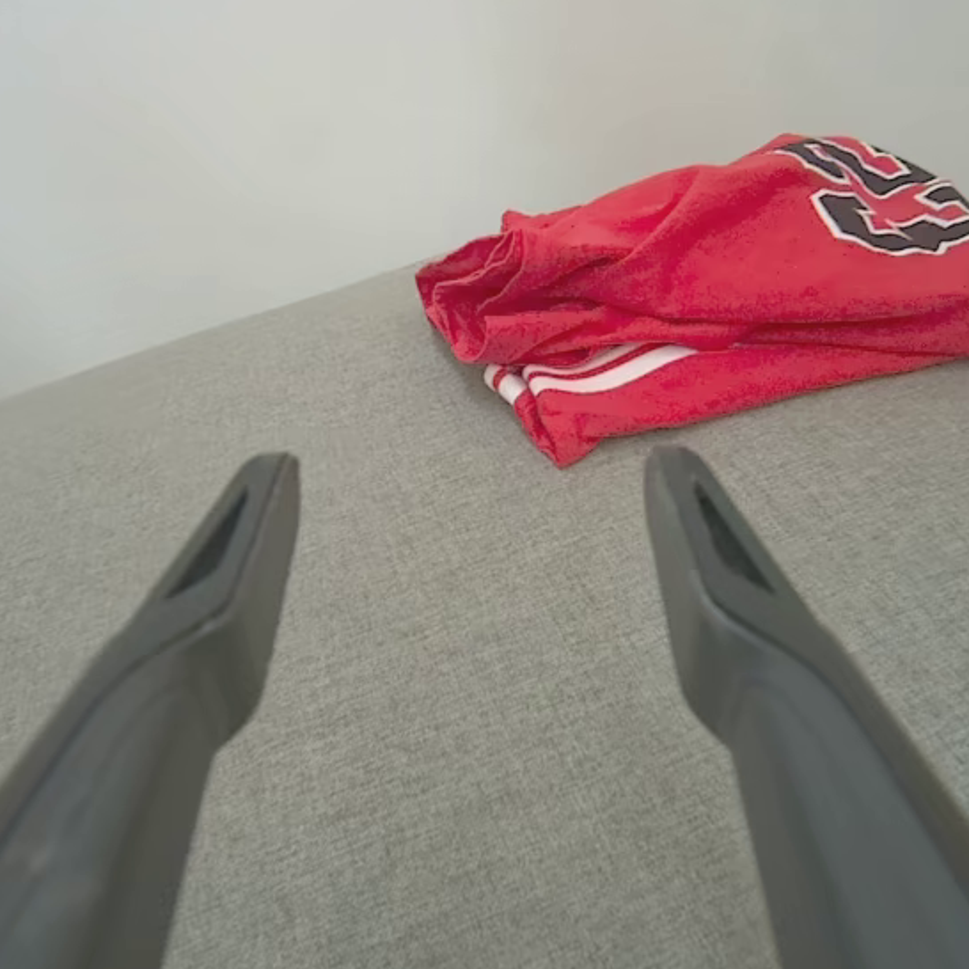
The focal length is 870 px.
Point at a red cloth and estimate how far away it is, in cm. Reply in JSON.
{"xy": [772, 275], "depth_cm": 29.0}
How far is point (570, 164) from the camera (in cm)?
64.3
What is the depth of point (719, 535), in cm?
9.4
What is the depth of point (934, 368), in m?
0.29
